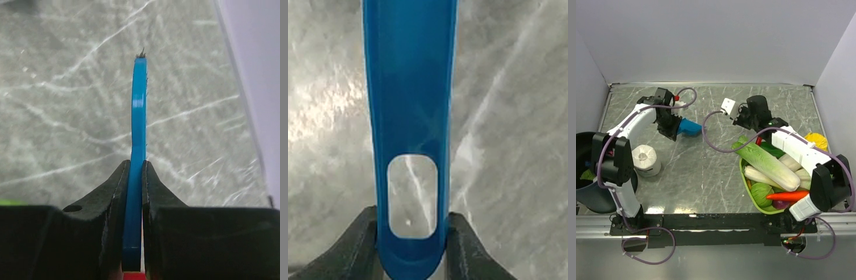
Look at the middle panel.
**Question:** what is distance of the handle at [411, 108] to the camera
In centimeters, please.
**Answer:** 11.2 cm.

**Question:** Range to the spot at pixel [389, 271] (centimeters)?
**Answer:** 12.9 cm.

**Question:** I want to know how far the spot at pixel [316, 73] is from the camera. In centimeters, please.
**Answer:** 21.0 cm.

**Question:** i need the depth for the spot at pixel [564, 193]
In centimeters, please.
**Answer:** 25.5 cm.

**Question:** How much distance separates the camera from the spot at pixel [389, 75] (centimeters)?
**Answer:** 11.0 cm.

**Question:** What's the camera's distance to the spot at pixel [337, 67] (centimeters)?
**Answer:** 21.0 cm.

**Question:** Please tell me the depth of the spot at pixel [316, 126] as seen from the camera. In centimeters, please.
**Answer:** 22.1 cm.

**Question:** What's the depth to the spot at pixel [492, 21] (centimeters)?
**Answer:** 20.8 cm.

